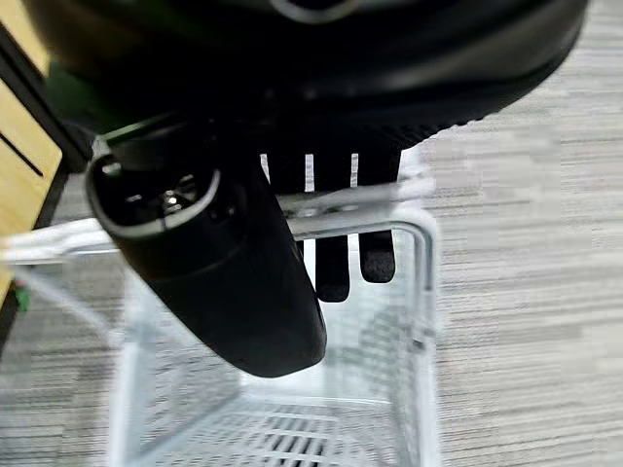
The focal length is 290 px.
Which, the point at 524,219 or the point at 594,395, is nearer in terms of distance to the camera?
the point at 594,395

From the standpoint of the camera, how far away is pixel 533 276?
2.315ft

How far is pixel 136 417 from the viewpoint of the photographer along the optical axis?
0.23 meters

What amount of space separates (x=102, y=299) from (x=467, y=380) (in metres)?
0.83

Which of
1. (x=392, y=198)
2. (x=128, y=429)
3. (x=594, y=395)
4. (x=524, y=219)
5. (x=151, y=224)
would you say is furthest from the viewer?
(x=524, y=219)

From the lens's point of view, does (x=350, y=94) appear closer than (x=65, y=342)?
Yes

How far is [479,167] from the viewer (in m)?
0.90

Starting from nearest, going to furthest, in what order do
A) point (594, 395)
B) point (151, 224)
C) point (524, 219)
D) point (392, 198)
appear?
point (151, 224), point (392, 198), point (594, 395), point (524, 219)

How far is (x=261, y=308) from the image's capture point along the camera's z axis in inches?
2.58

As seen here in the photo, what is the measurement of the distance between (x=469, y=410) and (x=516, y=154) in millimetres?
778

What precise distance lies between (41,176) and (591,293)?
131.7 cm

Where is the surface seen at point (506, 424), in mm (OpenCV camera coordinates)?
(372, 346, 556)

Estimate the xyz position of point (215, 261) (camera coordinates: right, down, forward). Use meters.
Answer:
(-0.018, 0.003, 0.054)

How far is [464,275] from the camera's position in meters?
0.71

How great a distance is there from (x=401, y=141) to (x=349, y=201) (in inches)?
1.11

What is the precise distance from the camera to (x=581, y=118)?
1014mm

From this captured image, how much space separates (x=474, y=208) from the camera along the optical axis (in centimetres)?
81.3

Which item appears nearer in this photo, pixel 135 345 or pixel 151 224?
pixel 151 224

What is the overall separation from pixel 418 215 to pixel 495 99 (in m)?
0.05

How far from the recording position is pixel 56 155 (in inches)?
28.88

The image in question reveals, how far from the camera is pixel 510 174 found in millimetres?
876

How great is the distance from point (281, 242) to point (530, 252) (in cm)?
87.5

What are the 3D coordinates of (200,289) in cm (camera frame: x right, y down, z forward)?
(-2.2, 0.9, 5.7)
